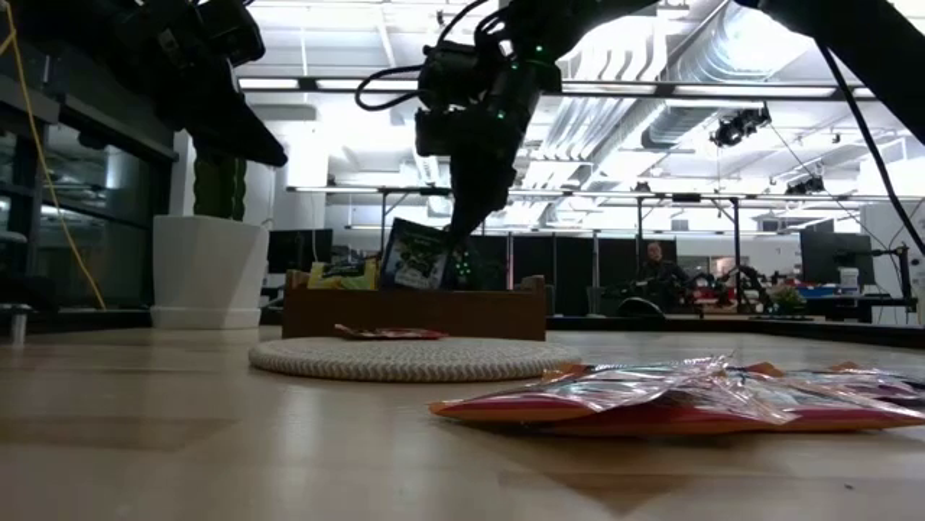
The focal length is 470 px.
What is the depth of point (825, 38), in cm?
44.1
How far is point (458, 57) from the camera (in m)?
0.514
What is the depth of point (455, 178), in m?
0.471
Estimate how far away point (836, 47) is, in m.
0.437
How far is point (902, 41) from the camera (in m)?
0.394
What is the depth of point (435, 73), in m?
0.518
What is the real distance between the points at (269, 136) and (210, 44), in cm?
9.6
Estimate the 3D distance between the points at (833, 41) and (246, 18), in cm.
52.1
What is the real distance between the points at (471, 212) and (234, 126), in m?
0.222
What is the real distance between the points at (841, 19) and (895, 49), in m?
0.049
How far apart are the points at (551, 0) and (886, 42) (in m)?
0.292
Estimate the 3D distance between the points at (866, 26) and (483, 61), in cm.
34.3
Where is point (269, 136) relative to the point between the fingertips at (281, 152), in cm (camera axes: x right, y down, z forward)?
-0.4, -0.9, -1.4
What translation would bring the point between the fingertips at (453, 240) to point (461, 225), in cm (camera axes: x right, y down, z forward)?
0.9, -1.6, -0.6
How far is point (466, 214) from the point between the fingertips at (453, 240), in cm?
3.0
